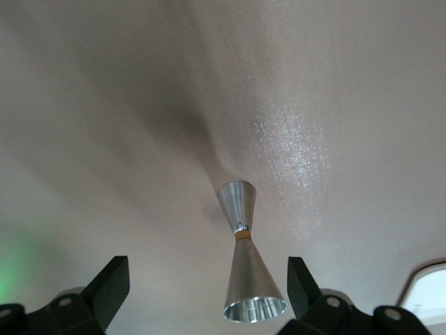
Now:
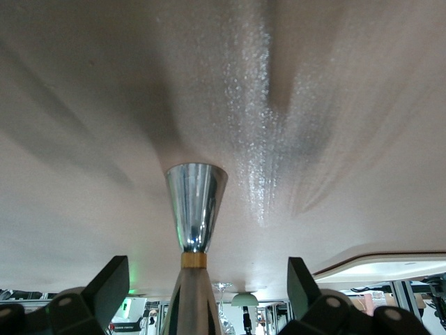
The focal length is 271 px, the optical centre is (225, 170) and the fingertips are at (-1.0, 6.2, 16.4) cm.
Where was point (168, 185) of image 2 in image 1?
[220, 201]
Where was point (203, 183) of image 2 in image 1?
[240, 191]
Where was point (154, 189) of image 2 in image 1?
[212, 211]
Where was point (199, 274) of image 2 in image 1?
[247, 242]
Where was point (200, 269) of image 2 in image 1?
[247, 239]
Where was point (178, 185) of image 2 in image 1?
[225, 196]
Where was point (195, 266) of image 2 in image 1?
[243, 237]
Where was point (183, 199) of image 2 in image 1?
[230, 203]
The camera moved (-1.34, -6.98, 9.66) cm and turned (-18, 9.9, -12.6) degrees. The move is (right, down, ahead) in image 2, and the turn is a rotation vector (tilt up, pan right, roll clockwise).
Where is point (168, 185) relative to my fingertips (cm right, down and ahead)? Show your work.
Match in image 1: (220, 201)
Lens distortion: small
Corrected for the turn = (220, 201) rotated by (18, -9.9, 12.6) degrees = (175, 108)
Shift in y = 108 - 185 = -77 px
Pixels from centre = 108 - 170 = -62 px
Depth = (focal length · move down - pixels from centre · move ahead) / shift = (271 · (-6.98) - (-62) · 9.66) / (-77) = (-1891.58 - (-598.92)) / (-77) = -1292.66 / (-77) = 16.8 cm
Right of the camera = (x - centre x) · depth / focal length = (168 - 225) · 16.8 / 271 = -3.5 cm
Down from the camera = (y - centre y) · depth / focal length = (185 - 170) · 16.8 / 271 = 0.9 cm
From the fingertips = (right, down, depth) - fingertips = (-3.5, 0.9, 16.8) - (-1.0, 6.2, 16.4) = (-2.5, -5.3, 0.4) cm
Would the fingertips close on that exact spot? no
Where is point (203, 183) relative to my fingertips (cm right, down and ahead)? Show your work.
Match in image 1: (240, 191)
Lens distortion: small
Corrected for the turn = (240, 191) rotated by (18, -9.9, 12.6) degrees = (197, 103)
Shift in y = 103 - 183 = -80 px
Pixels from centre = 103 - 170 = -67 px
Depth = (focal length · move down - pixels from centre · move ahead) / shift = (271 · (-6.98) - (-67) · 9.66) / (-80) = (-1891.58 - (-647.22)) / (-80) = -1244.36 / (-80) = 15.6 cm
Right of the camera = (x - centre x) · depth / focal length = (203 - 225) · 15.6 / 271 = -1.3 cm
Down from the camera = (y - centre y) · depth / focal length = (183 - 170) · 15.6 / 271 = 0.7 cm
From the fingertips = (right, down, depth) - fingertips = (-1.3, 0.7, 15.6) - (-1.0, 6.2, 16.4) = (-0.3, -5.5, -0.8) cm
Would the fingertips close on that exact spot? no
